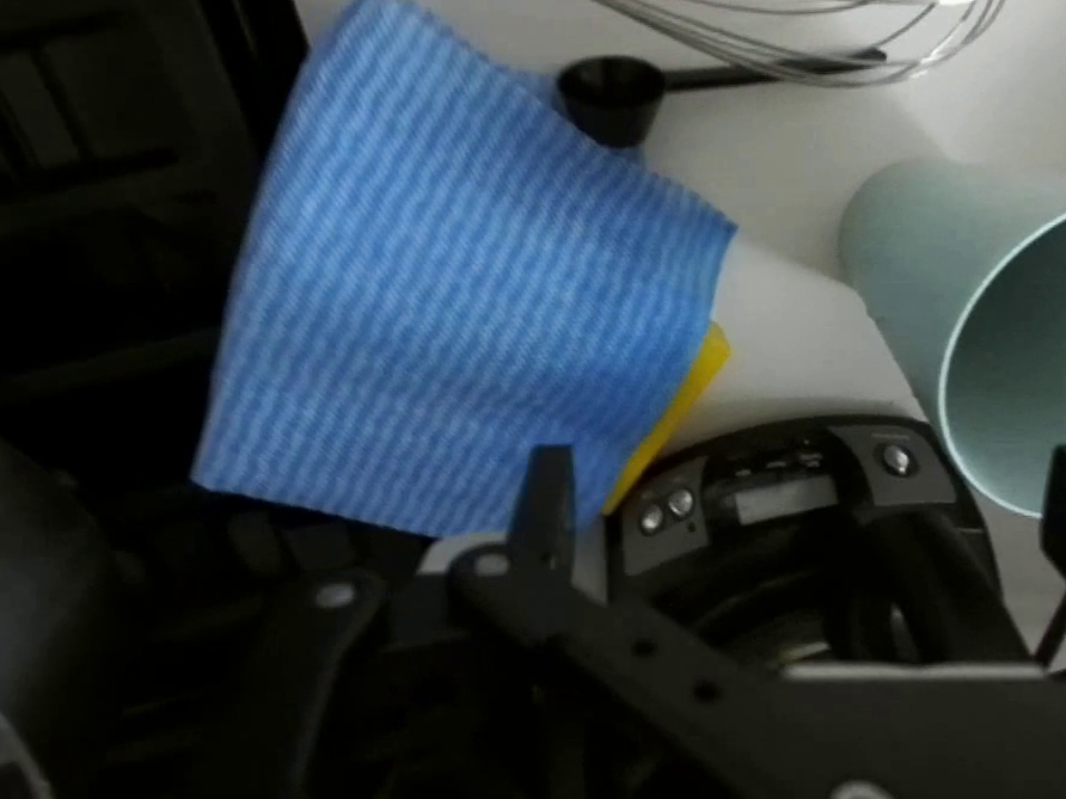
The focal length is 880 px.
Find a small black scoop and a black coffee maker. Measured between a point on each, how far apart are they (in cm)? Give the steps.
Small black scoop: at (612, 100), depth ≈ 27.9 cm
Black coffee maker: at (797, 512), depth ≈ 34.2 cm
Difference in the image plane ≈ 15.7 cm
Depth difference = 34.2 - 27.9 = 6.3 cm
Distance = sqrt(difference in the image plane^2 + depth difference^2) = sqrt(15.7^2 + 6.3^2) = 16.9 cm
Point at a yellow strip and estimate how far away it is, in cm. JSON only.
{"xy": [669, 417], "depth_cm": 32.7}
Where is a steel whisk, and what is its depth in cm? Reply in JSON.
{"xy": [809, 11], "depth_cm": 29.2}
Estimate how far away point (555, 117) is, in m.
0.277
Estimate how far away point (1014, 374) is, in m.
0.285
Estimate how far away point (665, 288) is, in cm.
30.7
